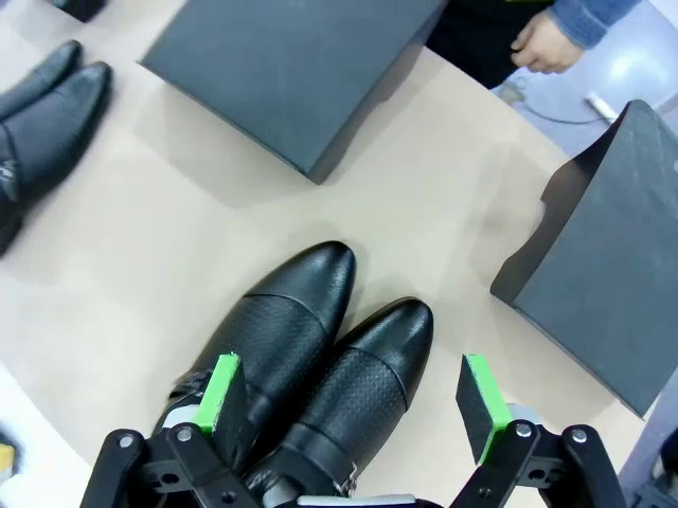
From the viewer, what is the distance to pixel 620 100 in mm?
1444

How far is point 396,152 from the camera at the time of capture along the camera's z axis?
36.4 cm

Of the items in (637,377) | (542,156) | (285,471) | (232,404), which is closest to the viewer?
(232,404)

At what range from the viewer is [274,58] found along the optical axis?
29.0 cm

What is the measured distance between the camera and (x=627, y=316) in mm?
278

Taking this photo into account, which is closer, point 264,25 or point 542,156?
point 264,25

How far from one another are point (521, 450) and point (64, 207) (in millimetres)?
447

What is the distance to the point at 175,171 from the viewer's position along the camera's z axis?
351mm

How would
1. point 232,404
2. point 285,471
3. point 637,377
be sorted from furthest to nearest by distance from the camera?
point 637,377
point 285,471
point 232,404

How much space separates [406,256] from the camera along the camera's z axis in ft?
1.15

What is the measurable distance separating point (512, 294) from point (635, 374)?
0.16m

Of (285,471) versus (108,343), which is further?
(108,343)

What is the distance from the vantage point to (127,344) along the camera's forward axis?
32.6cm

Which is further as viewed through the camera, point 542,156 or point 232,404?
point 542,156

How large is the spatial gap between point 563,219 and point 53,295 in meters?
0.50

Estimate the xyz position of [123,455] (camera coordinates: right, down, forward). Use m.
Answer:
(-0.056, 0.051, 0.080)

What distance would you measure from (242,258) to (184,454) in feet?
0.88

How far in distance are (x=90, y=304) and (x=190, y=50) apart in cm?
26.6

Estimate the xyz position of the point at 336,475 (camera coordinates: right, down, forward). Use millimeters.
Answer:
(-2, 149, 238)

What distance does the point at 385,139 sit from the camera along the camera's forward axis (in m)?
0.37

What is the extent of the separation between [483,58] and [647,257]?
1.514 feet

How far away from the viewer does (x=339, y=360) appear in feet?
0.95

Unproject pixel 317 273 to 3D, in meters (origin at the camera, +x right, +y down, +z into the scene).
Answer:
(-0.018, 0.010, 0.305)
